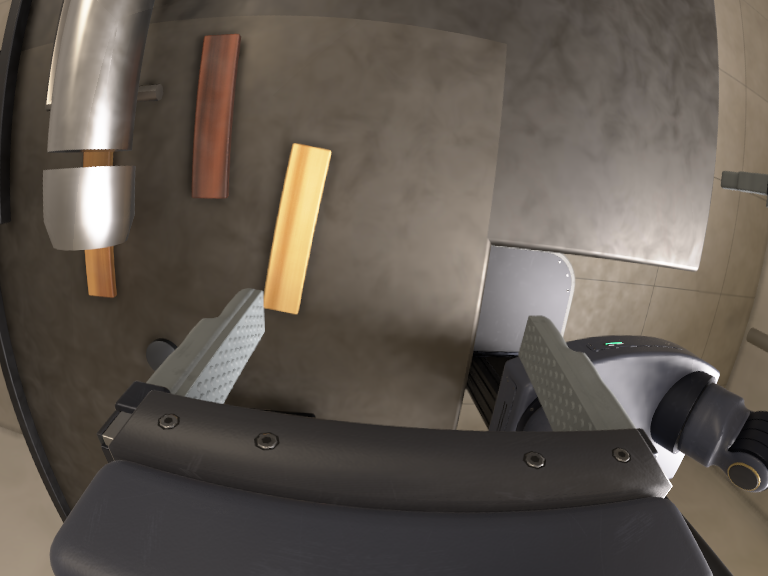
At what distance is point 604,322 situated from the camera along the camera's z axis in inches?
58.39

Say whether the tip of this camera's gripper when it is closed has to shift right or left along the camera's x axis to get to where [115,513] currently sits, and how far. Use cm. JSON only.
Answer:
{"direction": "left", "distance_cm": 4.6}

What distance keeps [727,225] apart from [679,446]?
1.592 metres

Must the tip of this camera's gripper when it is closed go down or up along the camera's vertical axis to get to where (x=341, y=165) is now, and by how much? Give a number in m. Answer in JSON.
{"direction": "up", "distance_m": 0.170}

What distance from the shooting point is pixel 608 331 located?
1498 mm

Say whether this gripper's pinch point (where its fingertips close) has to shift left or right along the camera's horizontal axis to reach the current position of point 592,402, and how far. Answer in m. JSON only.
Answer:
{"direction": "right", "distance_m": 0.058}

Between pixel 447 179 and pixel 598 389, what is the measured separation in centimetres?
43.0

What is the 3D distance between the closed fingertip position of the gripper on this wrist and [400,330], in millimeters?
396

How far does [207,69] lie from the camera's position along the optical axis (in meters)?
0.420

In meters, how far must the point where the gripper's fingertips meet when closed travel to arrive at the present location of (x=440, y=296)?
0.392

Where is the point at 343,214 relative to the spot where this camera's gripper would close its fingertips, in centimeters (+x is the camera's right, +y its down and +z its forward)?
(-5.7, -11.0, 34.1)

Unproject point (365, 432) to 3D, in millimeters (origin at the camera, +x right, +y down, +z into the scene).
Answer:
(-4, 28, 72)

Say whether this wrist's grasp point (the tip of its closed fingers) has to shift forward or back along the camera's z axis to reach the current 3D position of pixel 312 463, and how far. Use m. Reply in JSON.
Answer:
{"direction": "back", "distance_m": 0.100}

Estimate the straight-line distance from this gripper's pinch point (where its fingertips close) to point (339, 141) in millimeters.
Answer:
377

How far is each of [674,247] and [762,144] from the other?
71.31 inches

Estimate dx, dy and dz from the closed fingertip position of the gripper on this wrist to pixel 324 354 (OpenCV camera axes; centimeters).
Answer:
(-8.9, 8.0, 39.4)

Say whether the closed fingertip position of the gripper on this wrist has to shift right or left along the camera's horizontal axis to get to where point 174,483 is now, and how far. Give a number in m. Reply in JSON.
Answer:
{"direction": "left", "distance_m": 0.039}

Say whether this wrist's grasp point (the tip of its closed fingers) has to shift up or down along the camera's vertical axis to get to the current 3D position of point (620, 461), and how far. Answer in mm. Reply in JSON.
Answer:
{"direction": "down", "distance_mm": 20}

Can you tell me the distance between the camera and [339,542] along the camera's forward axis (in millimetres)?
49

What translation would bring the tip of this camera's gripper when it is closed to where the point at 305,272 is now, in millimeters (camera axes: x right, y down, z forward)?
(-107, -35, 347)
